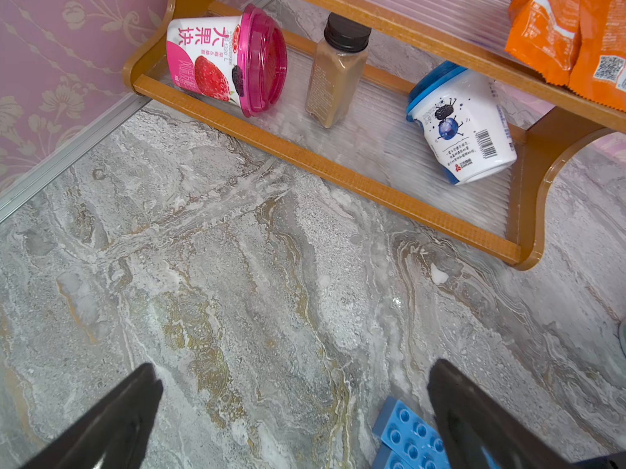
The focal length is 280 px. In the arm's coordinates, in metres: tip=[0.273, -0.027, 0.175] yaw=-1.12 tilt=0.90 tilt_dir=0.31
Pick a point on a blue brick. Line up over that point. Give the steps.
Blue brick: at (410, 438)
Going straight down, the gripper lands at: (262, 359)
Error right in the picture ~ 0.118 m
Error up in the picture ~ -0.053 m
Picture right, in the arm's axes = (cos(yaw), sin(yaw)) = (cos(-1.12), sin(-1.12)) = (0.436, -0.900)
Picture up, in the arm's axes = (-sin(yaw), cos(yaw)) = (0.900, 0.436)
Move = error right * picture right + error up * picture up = 0.118 * (0.436, -0.900) + (-0.053) * (0.900, 0.436) = (0.004, -0.129) m
New position = tip + move = (0.273, -0.027) + (0.004, -0.129) = (0.277, -0.156) m
Distance to move = sqrt(0.004**2 + (-0.129)**2) = 0.129 m
Lined up before moving (within 0.02 m)? 0.129 >= 0.02, so no
